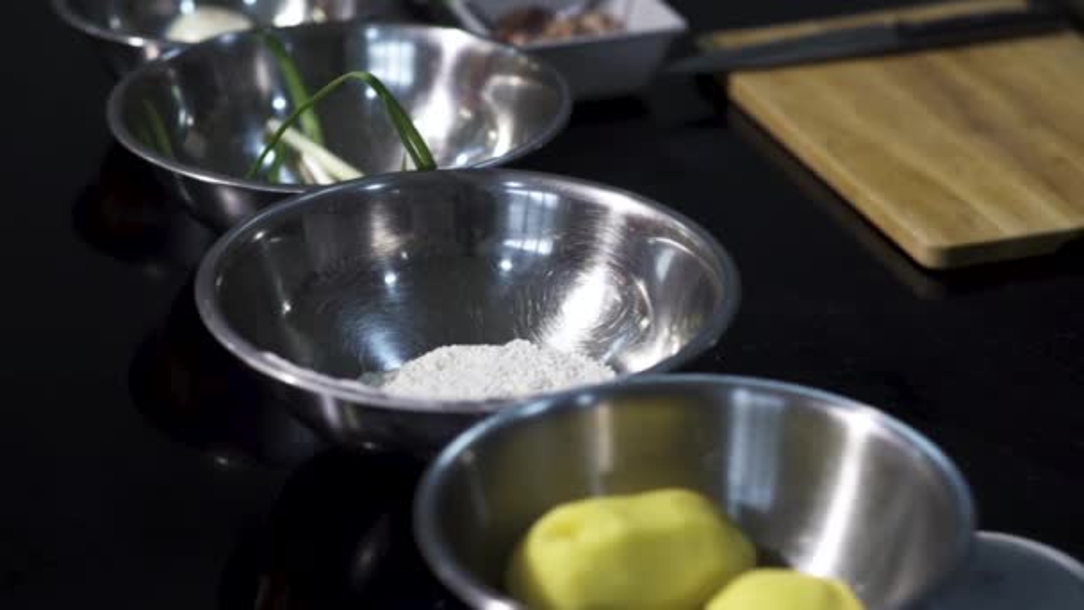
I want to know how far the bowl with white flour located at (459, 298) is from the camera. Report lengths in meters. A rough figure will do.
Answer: I'd estimate 1.12 m.
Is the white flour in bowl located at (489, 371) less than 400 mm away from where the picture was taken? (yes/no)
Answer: No
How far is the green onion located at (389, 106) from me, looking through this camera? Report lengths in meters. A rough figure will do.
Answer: 1.15 m, roughly.
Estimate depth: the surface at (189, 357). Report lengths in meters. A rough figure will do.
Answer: Estimated at 1.14 m.
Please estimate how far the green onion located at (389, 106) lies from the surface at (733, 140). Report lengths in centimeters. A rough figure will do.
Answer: That's roughly 27 cm.
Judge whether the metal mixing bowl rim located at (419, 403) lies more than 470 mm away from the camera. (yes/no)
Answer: Yes
